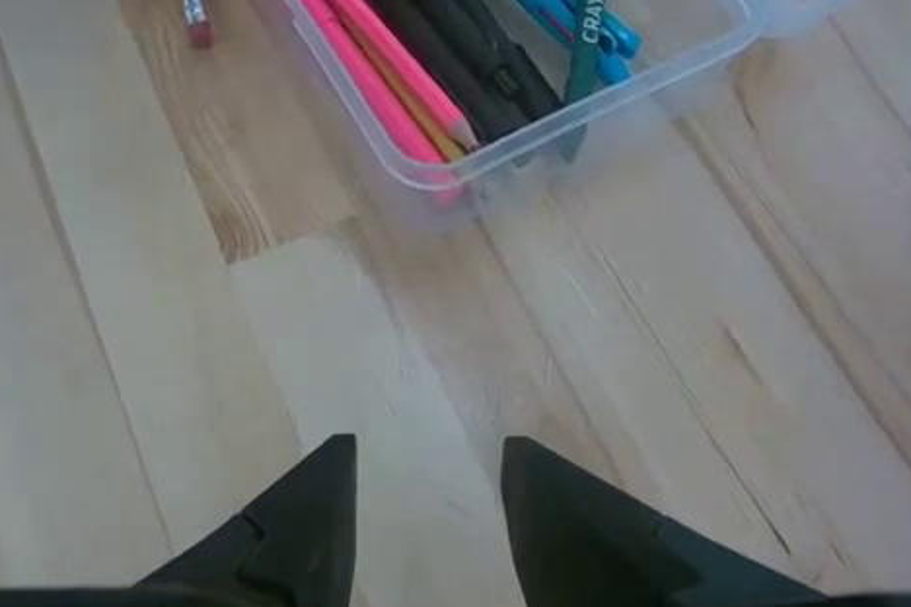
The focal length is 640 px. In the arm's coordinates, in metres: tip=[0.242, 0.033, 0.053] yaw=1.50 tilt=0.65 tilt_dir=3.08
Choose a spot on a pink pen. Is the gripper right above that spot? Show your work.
Pink pen: pixel (394, 115)
Going straight down, the gripper lands at: (413, 490)
Offset right in the picture: about -0.005 m
Offset up in the picture: about 0.114 m
Picture right, in the arm's axes = (cos(yaw), sin(yaw)) = (cos(1.50), sin(1.50)) = (0.071, 0.997)
Picture up, in the arm's axes = (-sin(yaw), cos(yaw)) = (-0.997, 0.071)
Move = offset right * picture right + offset up * picture up = -0.005 * (0.071, 0.997) + 0.114 * (-0.997, 0.071) = (-0.114, 0.003) m
Target = tip + move = (0.242, 0.033) + (-0.114, 0.003) = (0.128, 0.036) m
Length of the move = sqrt((-0.114)^2 + 0.003^2) = 0.114 m
Lined up (within 0.02 m)? 0.114 >= 0.02, so no
